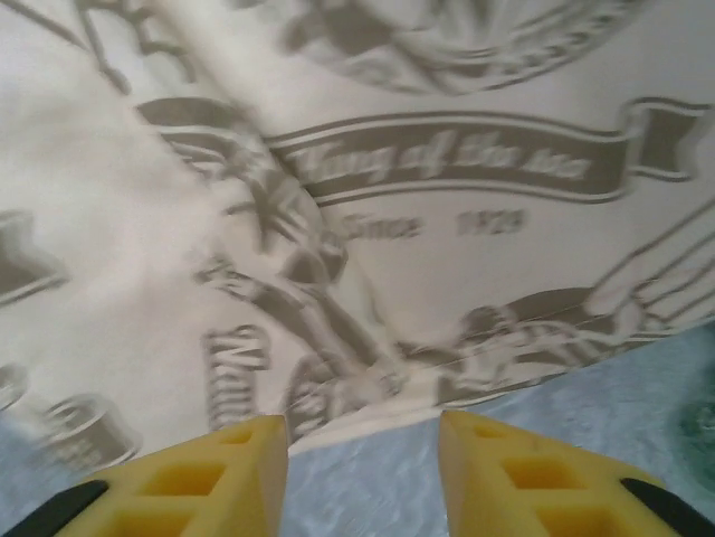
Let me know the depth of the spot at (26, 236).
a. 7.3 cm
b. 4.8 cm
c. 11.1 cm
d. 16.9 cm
c
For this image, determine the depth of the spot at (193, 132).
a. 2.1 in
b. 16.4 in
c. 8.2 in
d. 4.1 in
d
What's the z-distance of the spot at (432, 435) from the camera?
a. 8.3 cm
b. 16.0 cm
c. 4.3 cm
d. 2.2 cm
b
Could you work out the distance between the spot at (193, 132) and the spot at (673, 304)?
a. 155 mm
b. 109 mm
a
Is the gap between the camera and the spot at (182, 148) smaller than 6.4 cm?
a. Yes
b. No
b
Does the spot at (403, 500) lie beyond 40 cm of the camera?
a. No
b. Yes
a
